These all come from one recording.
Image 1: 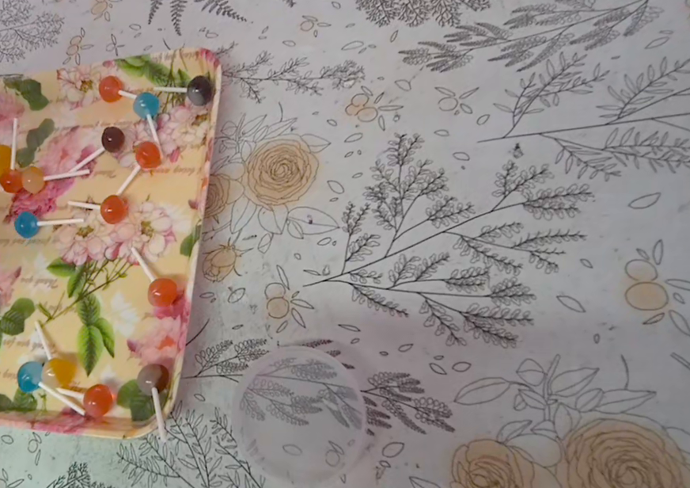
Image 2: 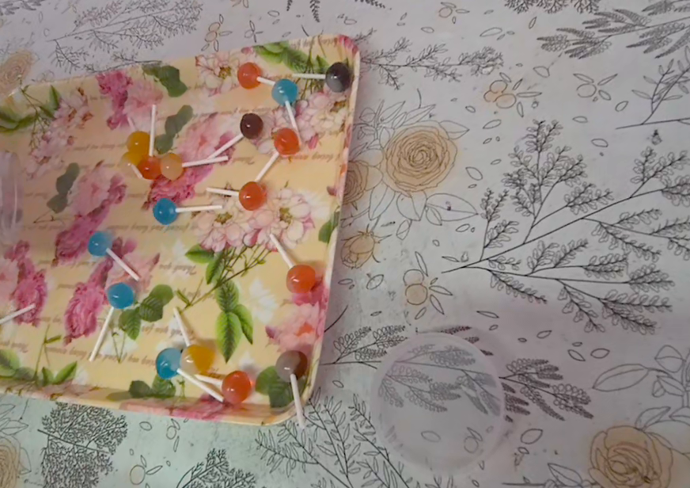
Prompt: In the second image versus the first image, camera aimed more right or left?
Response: left

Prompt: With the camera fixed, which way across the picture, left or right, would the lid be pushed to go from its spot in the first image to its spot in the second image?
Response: right

